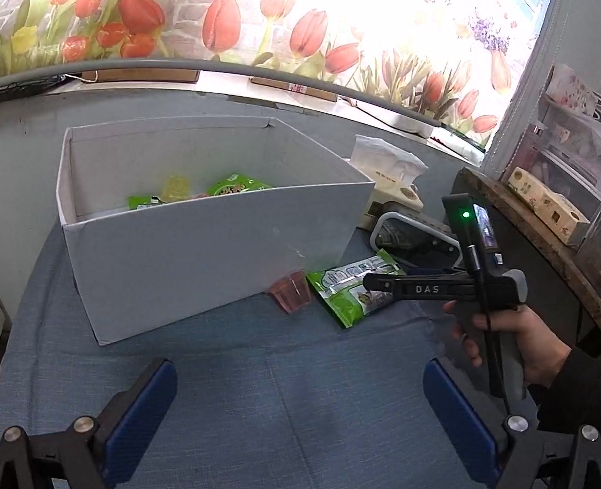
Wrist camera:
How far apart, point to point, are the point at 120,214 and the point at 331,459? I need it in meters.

about 0.222 m

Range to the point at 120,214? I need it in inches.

about 6.0 in

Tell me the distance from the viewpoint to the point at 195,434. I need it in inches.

about 6.7 in

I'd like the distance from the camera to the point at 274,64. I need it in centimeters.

about 43.9 cm

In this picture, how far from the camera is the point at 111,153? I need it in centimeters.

about 29.2 cm

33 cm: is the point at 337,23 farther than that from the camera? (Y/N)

Y

